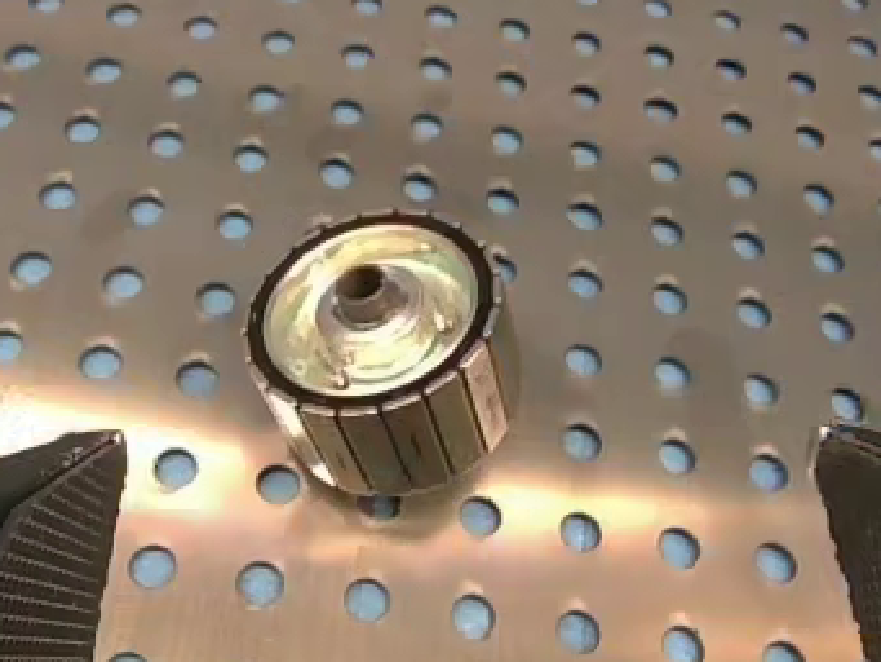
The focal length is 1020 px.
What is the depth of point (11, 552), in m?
0.07
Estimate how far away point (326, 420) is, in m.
0.15
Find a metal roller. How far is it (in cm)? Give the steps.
Pixel: (383, 368)
Endpoints: (356, 219), (408, 493)
Span in the image = √((408 − 356)² + (493 − 219)²) = 279 px
True span ≈ 4.3 cm
Distance from the camera = focal length × true span ÷ span in the image = 1020 × 4.3 ÷ 279 = 15.7 cm
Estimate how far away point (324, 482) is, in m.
0.17
